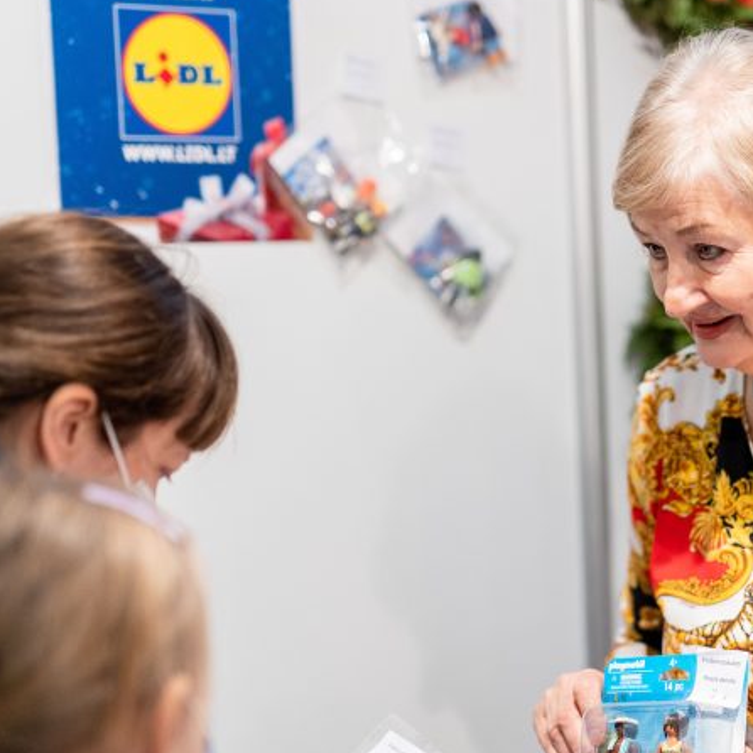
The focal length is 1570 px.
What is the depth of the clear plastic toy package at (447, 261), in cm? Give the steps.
Edges: (391, 217), (485, 312)
Real size ≈ 23.3 cm
Size in the image = √((485 − 391)² + (312 − 217)²) = 134 px
Depth = focal length × real size / size in the image = 1570 × 23.3 / 134 = 273.0 cm
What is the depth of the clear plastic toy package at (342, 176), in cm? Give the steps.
Edges: (298, 219), (396, 123)
Real size ≈ 23.0 cm
Size in the image = √((396 − 298)² + (219 − 123)²) = 137 px
Depth = focal length × real size / size in the image = 1570 × 23.0 / 137 = 263.6 cm
